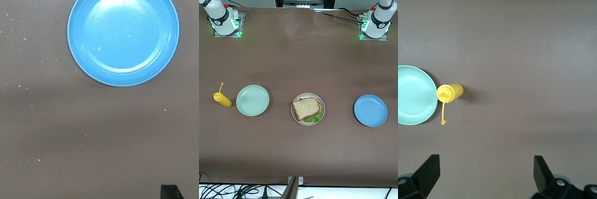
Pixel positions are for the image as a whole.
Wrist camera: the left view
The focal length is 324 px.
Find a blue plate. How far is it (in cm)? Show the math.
Pixel: (123, 30)
Endpoints: (66, 30), (179, 30)
Apparent size = 179 - 66 = 113 px
Real size ~ 20.1 cm
Depth = focal length * real size / apparent size = 324 * 20.1 / 113 = 57.6 cm
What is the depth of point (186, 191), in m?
0.656
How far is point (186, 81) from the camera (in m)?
0.617
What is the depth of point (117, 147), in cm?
63.8
